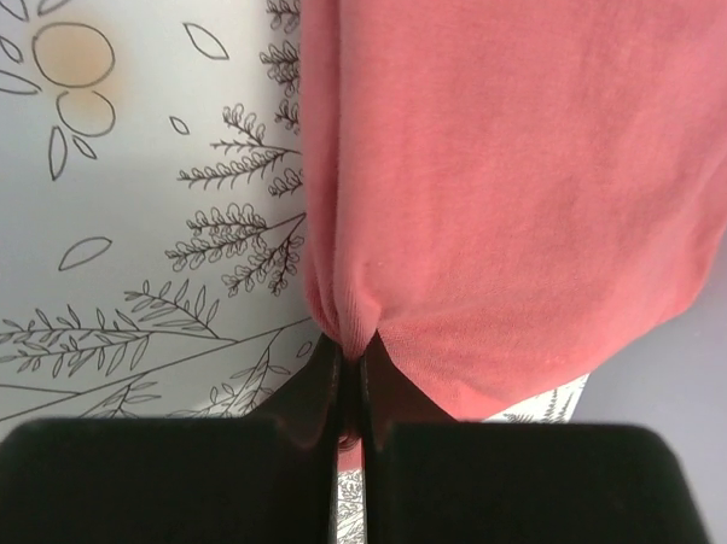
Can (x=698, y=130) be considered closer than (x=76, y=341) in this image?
No

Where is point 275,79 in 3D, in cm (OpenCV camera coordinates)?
(-2.0, -4.4, 10.8)

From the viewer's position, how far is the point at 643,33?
13.4 centimetres

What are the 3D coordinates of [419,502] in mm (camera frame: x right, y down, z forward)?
(4, 15, 31)

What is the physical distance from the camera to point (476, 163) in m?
0.121

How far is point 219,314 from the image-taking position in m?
0.126

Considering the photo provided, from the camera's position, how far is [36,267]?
96 millimetres

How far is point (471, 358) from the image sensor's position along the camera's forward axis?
0.510 feet

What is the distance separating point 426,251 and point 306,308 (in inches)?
1.67

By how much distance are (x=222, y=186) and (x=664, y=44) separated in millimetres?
135

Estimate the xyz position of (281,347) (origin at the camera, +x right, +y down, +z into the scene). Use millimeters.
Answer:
(-25, 23, 144)

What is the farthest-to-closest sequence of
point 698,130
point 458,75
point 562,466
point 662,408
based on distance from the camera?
point 662,408 > point 698,130 > point 458,75 > point 562,466

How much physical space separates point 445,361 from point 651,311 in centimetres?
14.7

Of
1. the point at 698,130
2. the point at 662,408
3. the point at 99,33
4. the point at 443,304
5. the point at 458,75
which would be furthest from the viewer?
the point at 662,408

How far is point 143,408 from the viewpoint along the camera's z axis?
126 millimetres

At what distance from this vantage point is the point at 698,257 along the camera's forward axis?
24.4cm

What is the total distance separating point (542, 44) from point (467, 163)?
0.034 m

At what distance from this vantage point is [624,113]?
0.475 feet

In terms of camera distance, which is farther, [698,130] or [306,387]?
[698,130]

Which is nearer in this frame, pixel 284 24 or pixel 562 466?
pixel 562 466

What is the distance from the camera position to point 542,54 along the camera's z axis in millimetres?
118

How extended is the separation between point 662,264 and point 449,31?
171 millimetres
